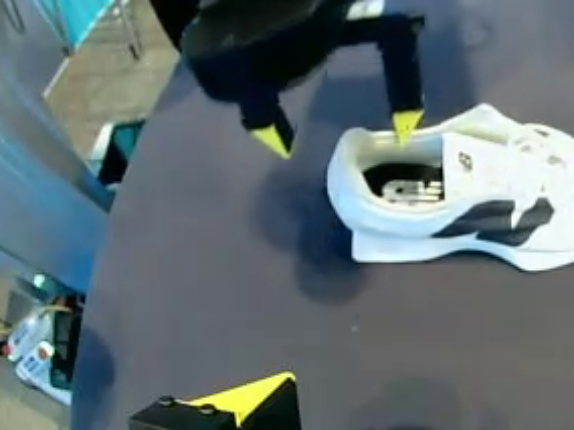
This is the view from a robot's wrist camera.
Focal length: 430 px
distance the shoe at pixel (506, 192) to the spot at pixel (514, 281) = 10 cm
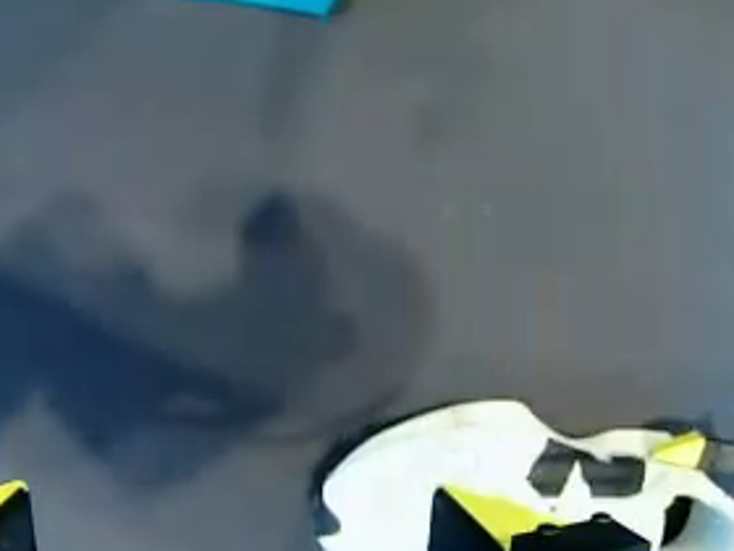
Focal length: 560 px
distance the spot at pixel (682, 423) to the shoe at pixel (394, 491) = 27 cm
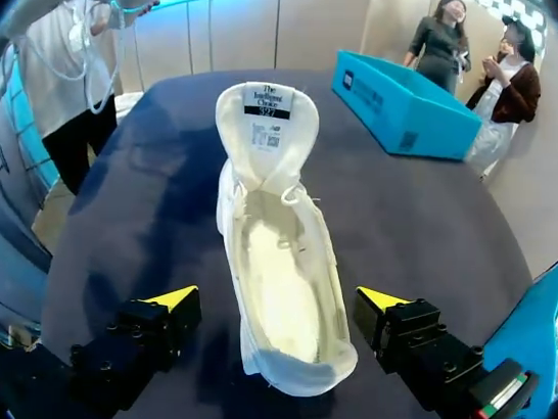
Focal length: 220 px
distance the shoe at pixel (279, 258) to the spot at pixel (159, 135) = 38 cm
